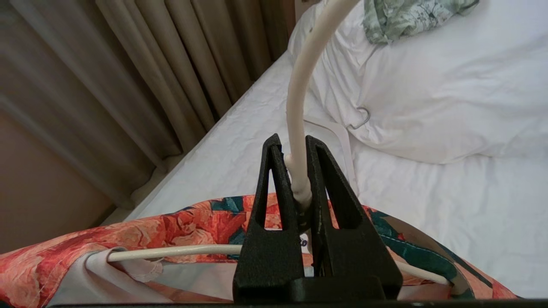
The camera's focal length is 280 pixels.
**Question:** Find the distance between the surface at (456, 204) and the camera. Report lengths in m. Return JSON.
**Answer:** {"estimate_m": 0.79}

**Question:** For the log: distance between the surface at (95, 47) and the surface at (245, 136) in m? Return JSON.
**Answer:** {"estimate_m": 0.89}

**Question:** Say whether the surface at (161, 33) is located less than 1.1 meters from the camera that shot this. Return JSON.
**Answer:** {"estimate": false}

